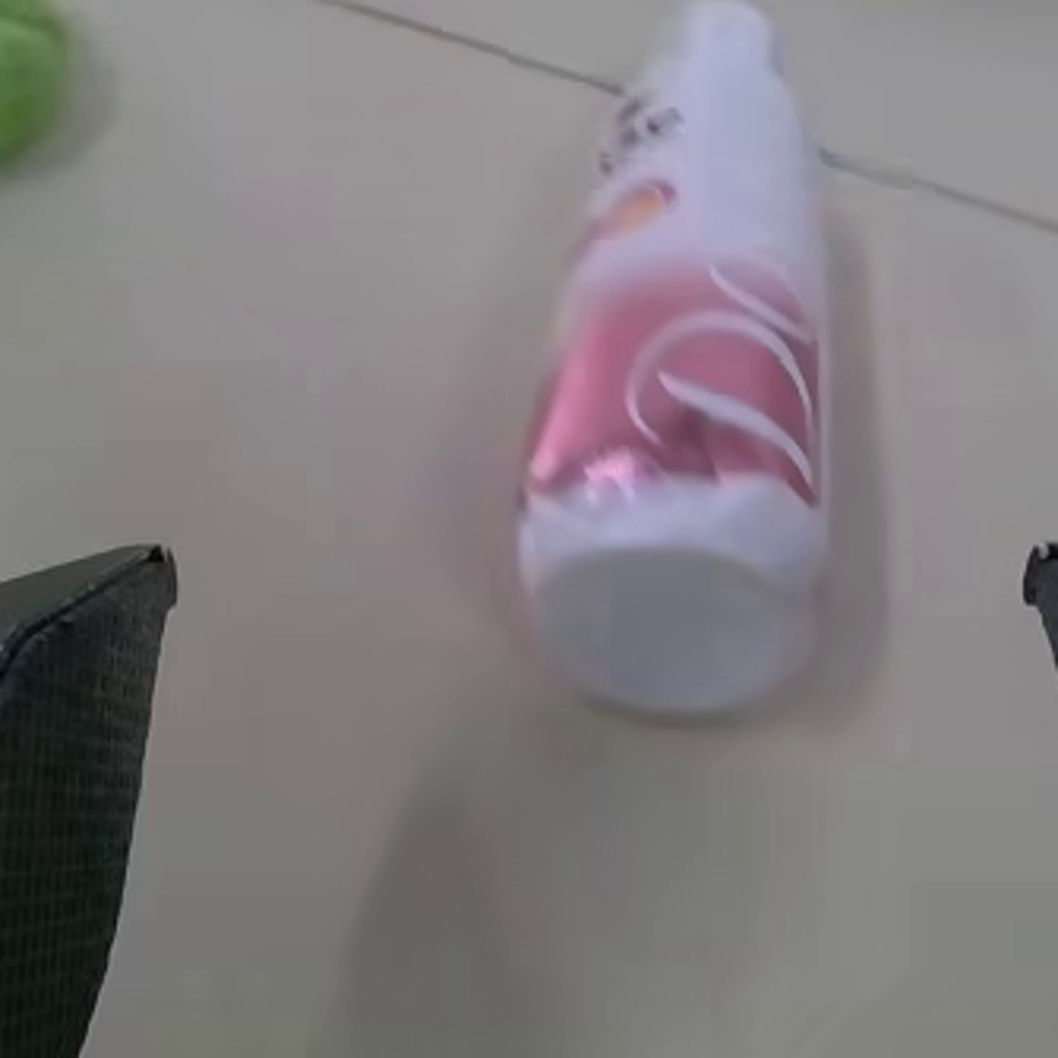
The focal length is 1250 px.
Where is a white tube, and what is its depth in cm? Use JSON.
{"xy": [683, 431], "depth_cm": 14.2}
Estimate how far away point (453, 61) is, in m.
0.29
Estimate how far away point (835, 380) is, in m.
0.21
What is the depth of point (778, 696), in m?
0.16
